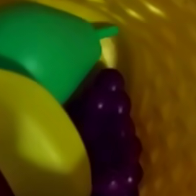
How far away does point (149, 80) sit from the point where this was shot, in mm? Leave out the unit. 172
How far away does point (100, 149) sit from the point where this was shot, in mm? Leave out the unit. 159
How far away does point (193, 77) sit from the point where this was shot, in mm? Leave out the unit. 139
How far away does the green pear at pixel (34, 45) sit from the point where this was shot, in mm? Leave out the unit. 118
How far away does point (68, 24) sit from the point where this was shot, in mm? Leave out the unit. 136
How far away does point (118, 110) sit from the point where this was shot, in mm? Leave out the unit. 166
